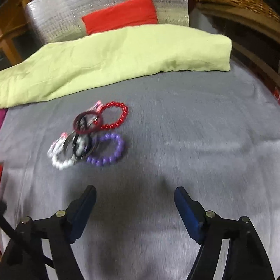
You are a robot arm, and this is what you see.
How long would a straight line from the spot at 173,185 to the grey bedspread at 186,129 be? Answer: Just about 3.5 in.
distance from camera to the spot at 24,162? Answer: About 8.1 in from the camera.
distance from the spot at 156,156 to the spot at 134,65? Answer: Around 8.7 in.
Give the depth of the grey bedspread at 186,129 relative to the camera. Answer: Roughly 7.6 in.
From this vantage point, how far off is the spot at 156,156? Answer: About 6.9 in from the camera.
